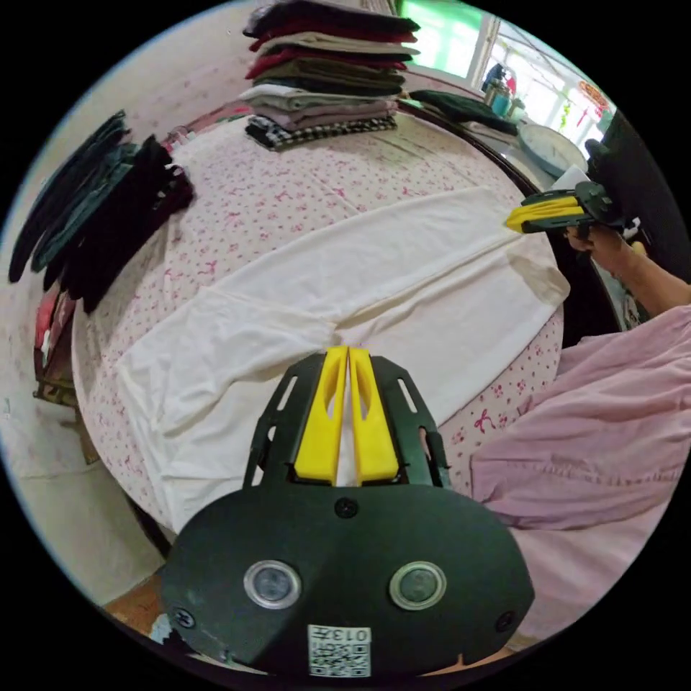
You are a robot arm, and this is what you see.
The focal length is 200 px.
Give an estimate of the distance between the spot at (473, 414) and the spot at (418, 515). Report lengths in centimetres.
around 26.0 centimetres
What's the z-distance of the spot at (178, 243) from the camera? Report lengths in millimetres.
around 302 millimetres
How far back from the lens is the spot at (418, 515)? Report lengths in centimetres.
around 4.3 centimetres
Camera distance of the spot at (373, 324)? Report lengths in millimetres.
around 266 millimetres
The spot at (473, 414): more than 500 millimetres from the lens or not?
no
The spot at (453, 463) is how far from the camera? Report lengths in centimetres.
around 22.9 centimetres
